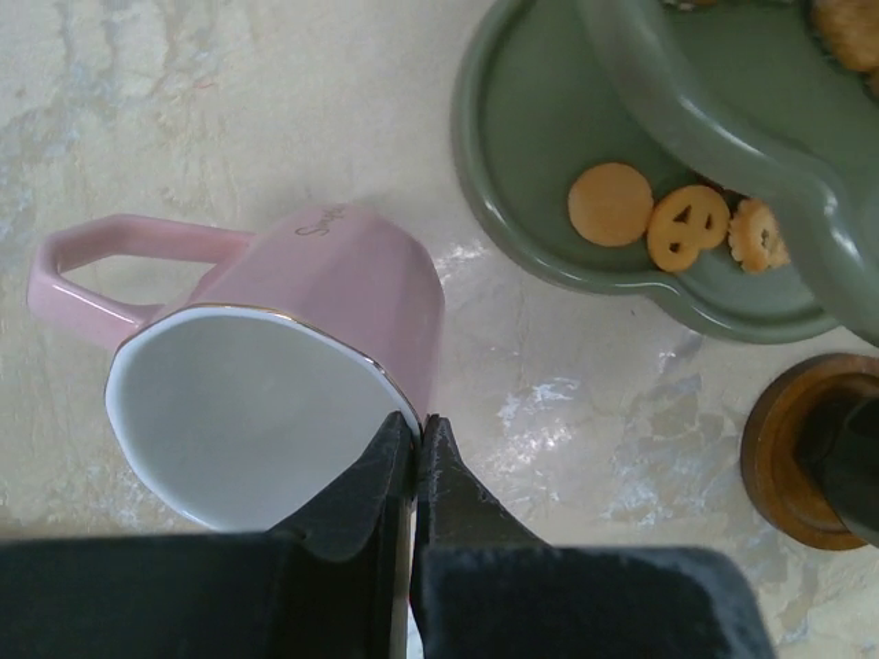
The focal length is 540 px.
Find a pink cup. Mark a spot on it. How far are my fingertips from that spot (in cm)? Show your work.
Where the fingertips would meet: at (418, 422), depth: about 14.8 cm
Pink cup: at (252, 385), depth: about 16.6 cm
Forward = object depth - fingertip depth = 16.6 - 14.8 = 1.8 cm
Right of the fingertips: about -5.3 cm
Down from the fingertips: about -0.9 cm
Distance = sqrt(forward^2 + right^2 + down^2) = sqrt(1.8^2 + (-5.3)^2 + (-0.9)^2) = 5.7 cm
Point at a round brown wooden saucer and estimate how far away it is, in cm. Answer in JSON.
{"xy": [786, 494], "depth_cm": 28.9}
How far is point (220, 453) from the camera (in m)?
0.16
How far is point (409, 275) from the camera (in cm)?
17.5
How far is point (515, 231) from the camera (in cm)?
25.6
